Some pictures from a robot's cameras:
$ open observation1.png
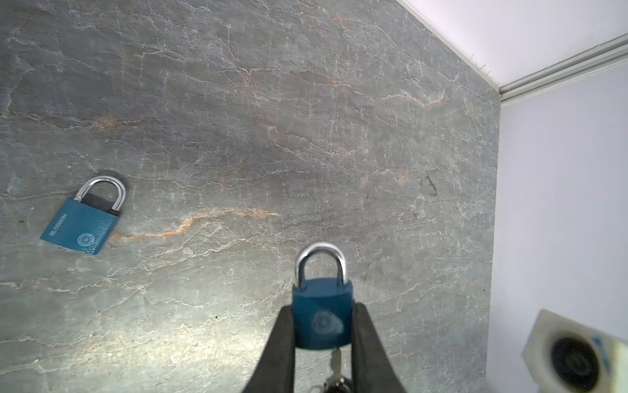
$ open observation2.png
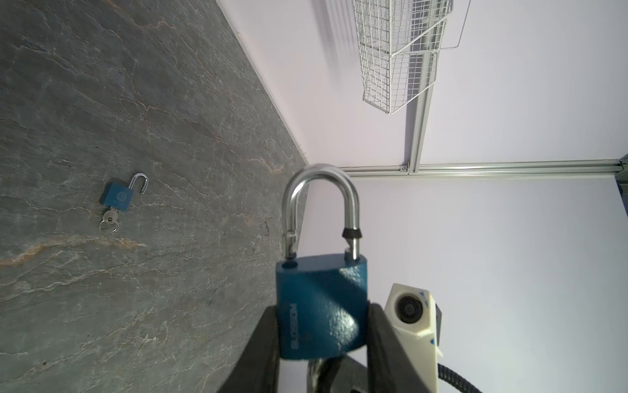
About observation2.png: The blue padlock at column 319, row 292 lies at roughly 7.8 cm from the camera.
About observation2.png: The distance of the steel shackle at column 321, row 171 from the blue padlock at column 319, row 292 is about 4.0 cm.
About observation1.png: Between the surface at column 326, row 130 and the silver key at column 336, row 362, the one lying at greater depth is the surface at column 326, row 130.
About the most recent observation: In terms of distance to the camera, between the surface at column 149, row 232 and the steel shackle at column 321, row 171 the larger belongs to the surface at column 149, row 232.
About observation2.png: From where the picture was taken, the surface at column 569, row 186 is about 69.3 cm away.
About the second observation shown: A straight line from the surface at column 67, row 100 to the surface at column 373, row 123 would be 63.1 cm long.
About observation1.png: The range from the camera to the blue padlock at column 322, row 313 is 8.3 cm.
